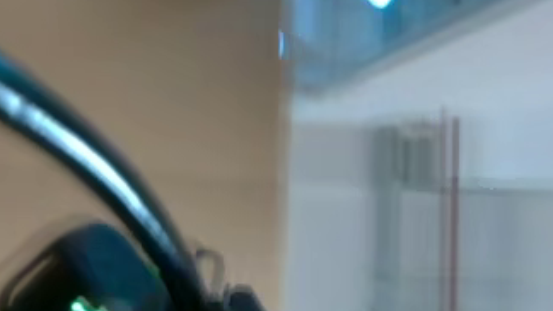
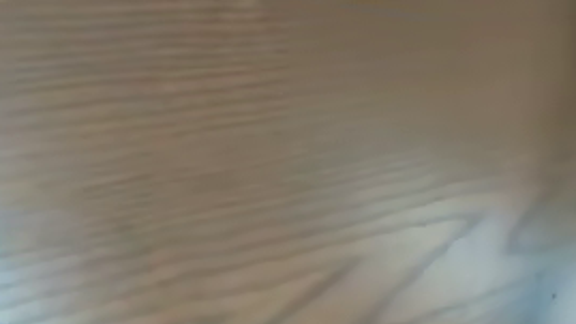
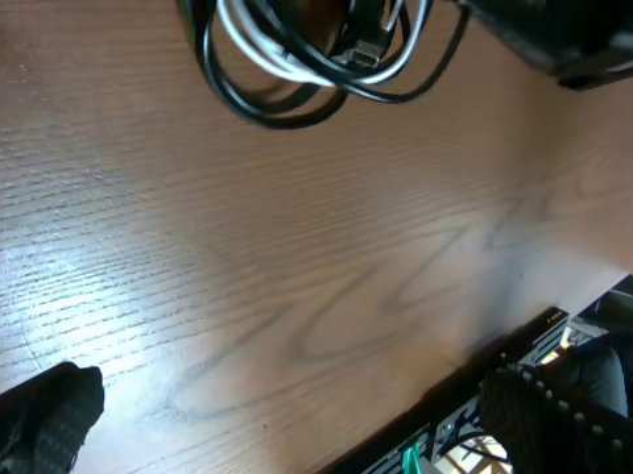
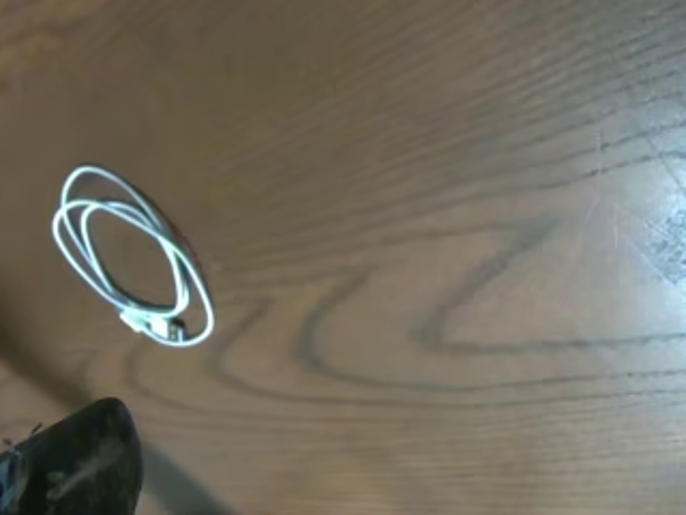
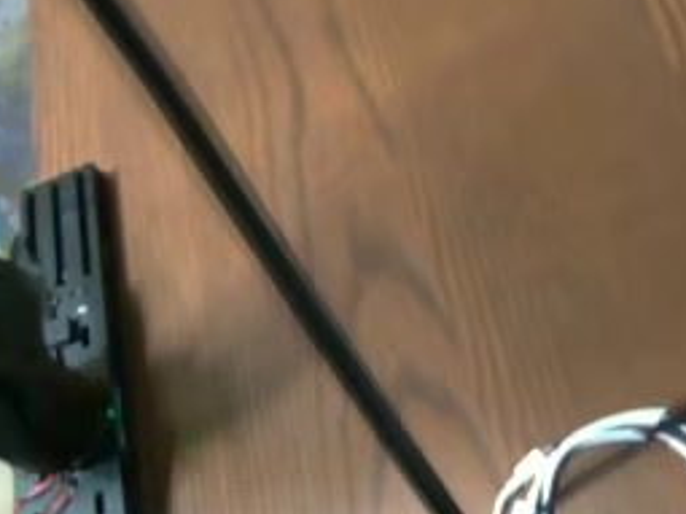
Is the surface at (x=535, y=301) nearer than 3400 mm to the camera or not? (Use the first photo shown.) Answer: Yes
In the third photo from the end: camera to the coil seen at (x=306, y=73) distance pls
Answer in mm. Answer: 216
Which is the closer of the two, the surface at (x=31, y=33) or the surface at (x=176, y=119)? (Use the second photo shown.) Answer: surface at (x=31, y=33)
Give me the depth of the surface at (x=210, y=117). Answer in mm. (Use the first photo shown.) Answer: 977
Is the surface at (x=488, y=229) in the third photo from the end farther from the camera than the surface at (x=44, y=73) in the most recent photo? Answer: No
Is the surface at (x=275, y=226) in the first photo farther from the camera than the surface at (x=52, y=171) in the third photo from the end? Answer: Yes
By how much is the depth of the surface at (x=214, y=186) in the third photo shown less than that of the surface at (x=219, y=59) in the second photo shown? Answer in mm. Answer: 33
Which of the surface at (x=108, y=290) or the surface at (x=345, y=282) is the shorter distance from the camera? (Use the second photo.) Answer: surface at (x=108, y=290)
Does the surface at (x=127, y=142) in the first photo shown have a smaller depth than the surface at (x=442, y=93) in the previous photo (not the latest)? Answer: No
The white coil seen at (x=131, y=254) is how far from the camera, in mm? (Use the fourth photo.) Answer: 479
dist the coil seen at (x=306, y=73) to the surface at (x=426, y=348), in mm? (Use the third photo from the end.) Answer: 308
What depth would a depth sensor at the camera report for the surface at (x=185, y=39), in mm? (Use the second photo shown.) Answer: 239
